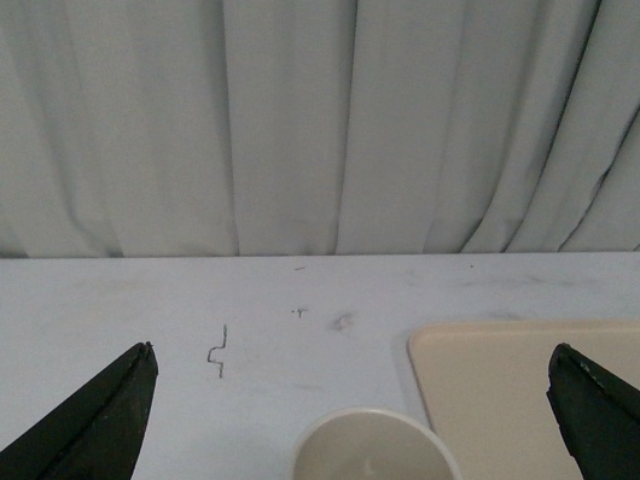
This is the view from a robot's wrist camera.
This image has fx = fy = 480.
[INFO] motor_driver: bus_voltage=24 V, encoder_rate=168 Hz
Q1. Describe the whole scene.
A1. Two dark gripper fingers reach in from the lower left and right over a white surface with a few scuffs and a dark squiggly line. Near the bottom is the rim of a pale, round, cup-like object, and beside it on the right lies a flat beige item with a rounded corner. A pale grey curtain hangs in folds across the background.

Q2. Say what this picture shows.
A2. A white, marked tabletop holds a pale round cup-like object and a flat beige item, with a light grey curtain behind and two dark gripper fingers at the edges.

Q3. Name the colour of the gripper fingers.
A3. The gripper fingers are black.

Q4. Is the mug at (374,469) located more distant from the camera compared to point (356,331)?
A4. No

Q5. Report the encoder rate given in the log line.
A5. 168 Hz

